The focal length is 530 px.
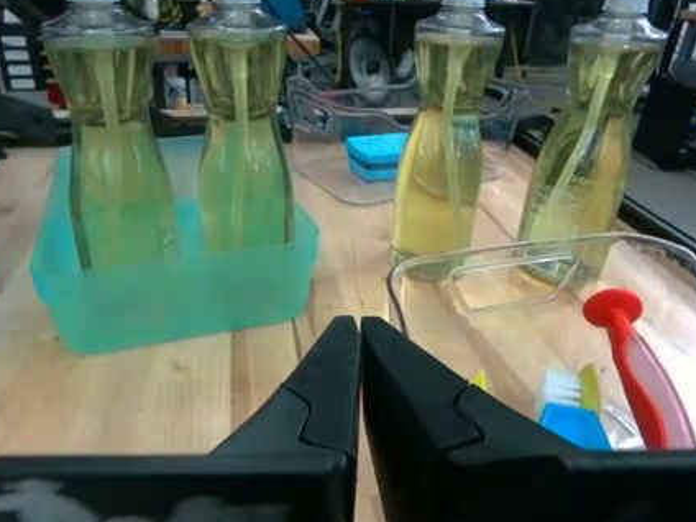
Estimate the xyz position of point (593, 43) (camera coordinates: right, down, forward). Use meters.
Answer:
(0.170, -0.151, 0.376)

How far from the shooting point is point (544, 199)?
438mm

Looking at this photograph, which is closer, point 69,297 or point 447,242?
point 69,297

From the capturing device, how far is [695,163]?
133.42 inches

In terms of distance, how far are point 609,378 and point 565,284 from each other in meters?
0.134

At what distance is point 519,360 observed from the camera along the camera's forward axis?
36.7 cm

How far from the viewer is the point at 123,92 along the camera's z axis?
0.308 metres

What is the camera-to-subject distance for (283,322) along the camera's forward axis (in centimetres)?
38.4

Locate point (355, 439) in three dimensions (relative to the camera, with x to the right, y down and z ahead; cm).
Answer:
(0.1, 2.1, 6.3)

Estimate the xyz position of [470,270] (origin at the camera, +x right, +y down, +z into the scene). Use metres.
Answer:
(0.102, 0.008, 0.456)

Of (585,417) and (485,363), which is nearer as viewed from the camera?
(585,417)

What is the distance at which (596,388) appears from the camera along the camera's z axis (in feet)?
0.932

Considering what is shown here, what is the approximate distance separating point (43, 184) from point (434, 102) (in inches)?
17.55

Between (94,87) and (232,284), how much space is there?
0.473ft

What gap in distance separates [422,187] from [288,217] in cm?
11.4

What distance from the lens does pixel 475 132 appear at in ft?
1.347

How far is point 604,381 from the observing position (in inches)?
12.84

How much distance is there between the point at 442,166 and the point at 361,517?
0.833 feet

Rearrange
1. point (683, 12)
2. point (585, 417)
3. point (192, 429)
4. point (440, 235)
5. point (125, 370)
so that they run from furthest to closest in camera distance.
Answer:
point (683, 12)
point (440, 235)
point (125, 370)
point (192, 429)
point (585, 417)

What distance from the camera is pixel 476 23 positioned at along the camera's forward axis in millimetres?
364

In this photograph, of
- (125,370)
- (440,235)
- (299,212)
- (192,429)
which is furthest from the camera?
(440,235)

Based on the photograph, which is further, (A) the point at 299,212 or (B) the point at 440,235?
(B) the point at 440,235

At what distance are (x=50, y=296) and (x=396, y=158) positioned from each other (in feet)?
1.353
